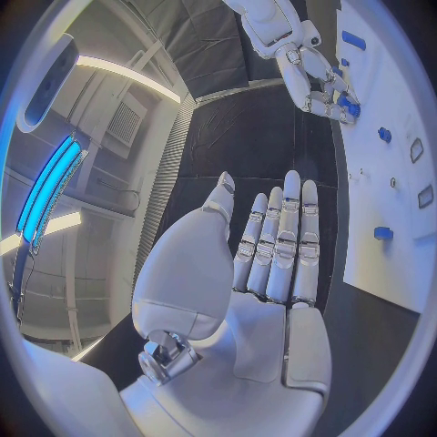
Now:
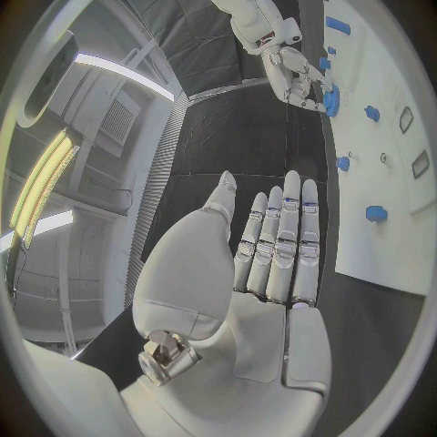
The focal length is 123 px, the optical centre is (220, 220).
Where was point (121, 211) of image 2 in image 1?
[128, 212]
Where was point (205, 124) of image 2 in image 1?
[212, 126]
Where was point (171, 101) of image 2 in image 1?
[177, 103]
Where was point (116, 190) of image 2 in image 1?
[123, 191]
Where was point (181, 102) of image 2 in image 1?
[188, 104]
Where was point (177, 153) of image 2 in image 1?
[184, 155]
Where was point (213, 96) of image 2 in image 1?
[220, 98]
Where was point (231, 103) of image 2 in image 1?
[238, 105]
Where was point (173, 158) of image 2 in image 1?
[180, 161]
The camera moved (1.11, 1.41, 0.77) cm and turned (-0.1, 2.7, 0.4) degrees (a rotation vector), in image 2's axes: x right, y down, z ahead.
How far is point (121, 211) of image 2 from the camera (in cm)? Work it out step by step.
Match in image 1: (128, 212)
Lens distortion: too large to triangulate
Depth ≈ 152.0 cm
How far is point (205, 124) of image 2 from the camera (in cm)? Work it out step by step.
Match in image 1: (212, 126)
Lens distortion: too large to triangulate
Depth ≈ 100.7 cm
